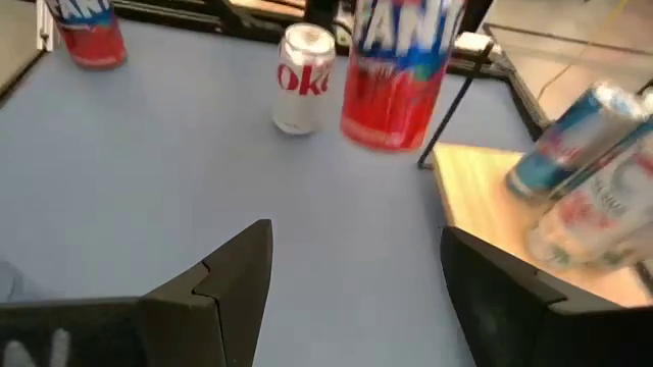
To have my jaws aim straight at the blue-and-silver can at x=608, y=112, which way in my camera view: up or down? Tell me briefly.
Up in the wrist-cam view.

Relative to the gripper, how far over to the left or right is the Coke can at x=307, y=47? Tell me briefly.
Roughly 3.6 cm left.

Must the jaws be moved left so they line up with the blue-and-silver can at x=608, y=112?
No

If the hand keeps moving straight where it points, how far until the fingertips are level with the Coke can at x=307, y=47? Tell me briefly.
About 28.3 cm.

How far is it, along the gripper's heading, from the fingertips to the blue-and-silver can at x=608, y=112? Tell me briefly.
That'd be 19.7 cm.

